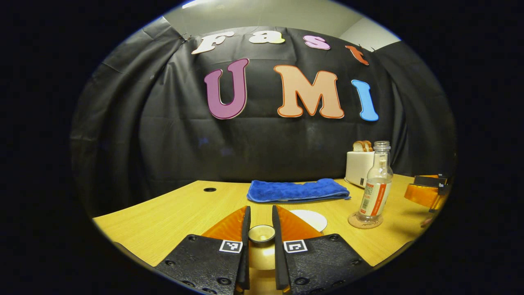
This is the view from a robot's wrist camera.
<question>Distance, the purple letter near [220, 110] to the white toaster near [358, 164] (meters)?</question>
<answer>0.676 m</answer>
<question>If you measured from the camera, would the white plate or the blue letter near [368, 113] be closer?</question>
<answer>The white plate</answer>
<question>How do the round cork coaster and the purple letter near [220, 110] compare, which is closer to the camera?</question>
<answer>The round cork coaster</answer>
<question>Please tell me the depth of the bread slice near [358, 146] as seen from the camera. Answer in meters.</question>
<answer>0.477 m</answer>
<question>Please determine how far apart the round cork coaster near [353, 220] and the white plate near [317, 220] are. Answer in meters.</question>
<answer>0.136 m</answer>
